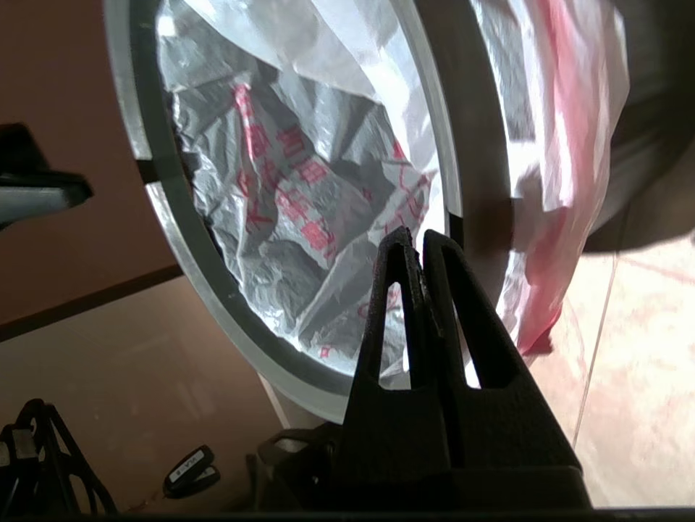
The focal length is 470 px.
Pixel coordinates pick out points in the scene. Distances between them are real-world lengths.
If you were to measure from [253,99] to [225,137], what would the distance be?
0.099 ft

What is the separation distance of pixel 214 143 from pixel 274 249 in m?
0.08

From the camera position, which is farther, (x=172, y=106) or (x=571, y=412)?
(x=571, y=412)

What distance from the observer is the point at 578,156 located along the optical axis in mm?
122

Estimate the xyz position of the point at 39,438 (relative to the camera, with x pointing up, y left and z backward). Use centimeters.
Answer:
(-20.3, 35.0, -56.0)

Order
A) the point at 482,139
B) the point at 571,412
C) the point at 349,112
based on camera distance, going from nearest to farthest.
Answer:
the point at 482,139, the point at 349,112, the point at 571,412

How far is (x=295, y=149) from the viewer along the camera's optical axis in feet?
1.10

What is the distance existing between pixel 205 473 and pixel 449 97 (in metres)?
0.53

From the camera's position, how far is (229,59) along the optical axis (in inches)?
10.92

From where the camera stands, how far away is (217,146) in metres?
0.31

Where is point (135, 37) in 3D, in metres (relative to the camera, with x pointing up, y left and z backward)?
(0.116, 0.109, -0.251)

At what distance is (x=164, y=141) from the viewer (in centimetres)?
29.2

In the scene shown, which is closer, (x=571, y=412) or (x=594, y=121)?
(x=594, y=121)

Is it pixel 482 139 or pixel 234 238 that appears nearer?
pixel 482 139

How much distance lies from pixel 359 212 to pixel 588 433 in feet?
1.13

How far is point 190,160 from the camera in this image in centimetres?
30.8

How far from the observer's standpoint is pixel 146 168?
0.29 m

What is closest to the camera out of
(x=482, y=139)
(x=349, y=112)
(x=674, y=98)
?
(x=482, y=139)

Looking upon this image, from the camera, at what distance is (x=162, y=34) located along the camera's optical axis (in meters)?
0.26

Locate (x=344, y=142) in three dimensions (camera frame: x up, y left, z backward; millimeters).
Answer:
(84, 2, -335)

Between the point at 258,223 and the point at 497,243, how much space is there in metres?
0.22

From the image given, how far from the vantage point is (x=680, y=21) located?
0.855 ft

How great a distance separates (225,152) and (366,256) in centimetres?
11.4
